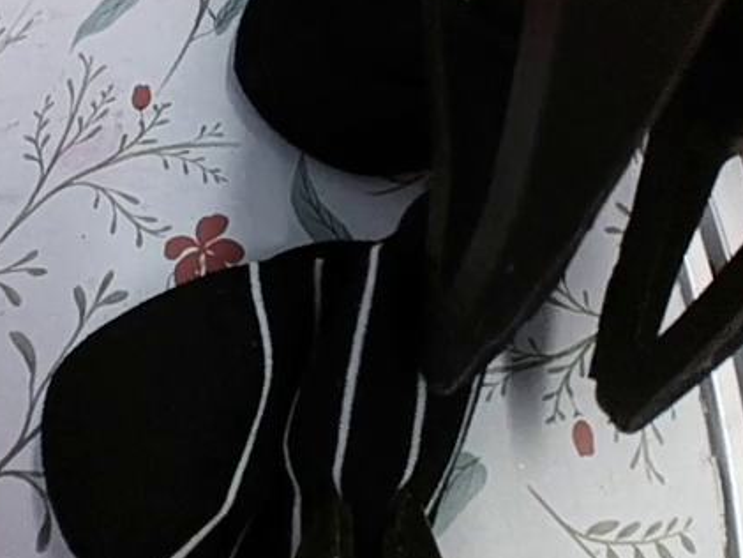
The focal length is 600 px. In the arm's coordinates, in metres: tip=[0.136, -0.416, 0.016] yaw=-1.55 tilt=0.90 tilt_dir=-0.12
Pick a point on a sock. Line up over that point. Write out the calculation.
Sock: at (202, 417)
Going straight down, the gripper lands at: (369, 527)
Error right in the image ≈ -0.030 m
Error up in the image ≈ 0.019 m
Image right, in the arm's axes = (cos(yaw), sin(yaw)) = (cos(-1.55), sin(-1.55)) = (0.021, -1.000)
Image up, in the arm's axes = (-sin(yaw), cos(yaw)) = (1.000, 0.021)
Move = error right · image right + error up · image up = -0.030 · (0.021, -1.000) + 0.019 · (1.000, 0.021) = (0.018, 0.030) m
New position = tip + move = (0.136, -0.416) + (0.018, 0.030) = (0.154, -0.386) m
Distance to move = √(0.018² + 0.030²) = 0.035 m
Lined up already (within 0.02 m)? 0.035 ≥ 0.02, so no
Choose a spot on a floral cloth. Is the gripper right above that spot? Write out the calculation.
Floral cloth: at (41, 152)
Going straight down, the gripper lands at: (369, 527)
Error right in the image ≈ -0.079 m
Error up in the image ≈ 0.081 m
Image right, in the arm's axes = (cos(yaw), sin(yaw)) = (cos(-1.55), sin(-1.55)) = (0.021, -1.000)
Image up, in the arm's axes = (-sin(yaw), cos(yaw)) = (1.000, 0.021)
Move = error right · image right + error up · image up = -0.079 · (0.021, -1.000) + 0.081 · (1.000, 0.021) = (0.079, 0.081) m
New position = tip + move = (0.136, -0.416) + (0.079, 0.081) = (0.215, -0.335) m
Distance to move = √(0.079² + 0.081²) = 0.113 m
Lined up (within 0.02 m)? 0.113 ≥ 0.02, so no
